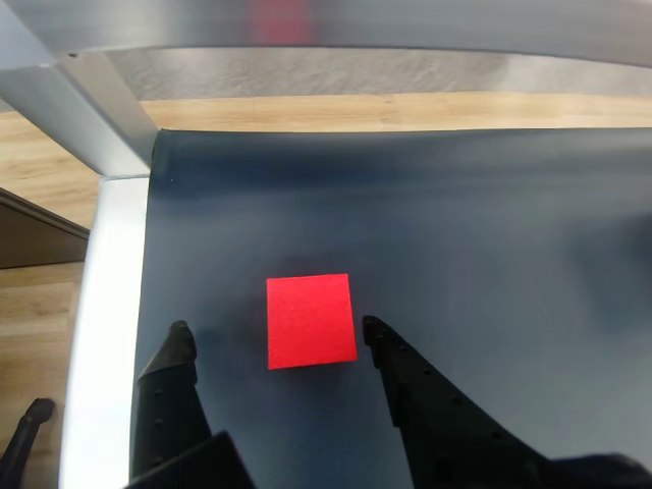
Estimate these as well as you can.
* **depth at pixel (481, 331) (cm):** 18
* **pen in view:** no
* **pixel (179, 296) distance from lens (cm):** 18
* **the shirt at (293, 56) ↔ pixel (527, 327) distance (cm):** not in this picture
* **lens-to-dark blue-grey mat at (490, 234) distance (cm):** 20
